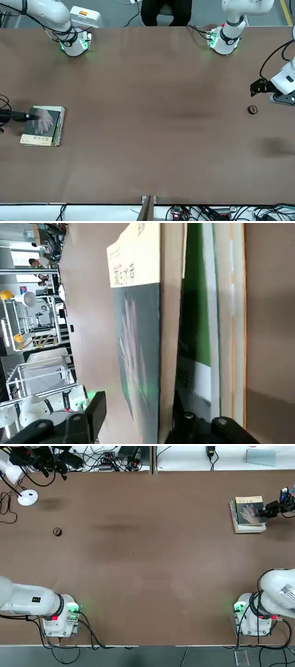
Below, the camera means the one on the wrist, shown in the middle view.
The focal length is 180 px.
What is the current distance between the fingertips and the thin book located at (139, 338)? 5.1 cm
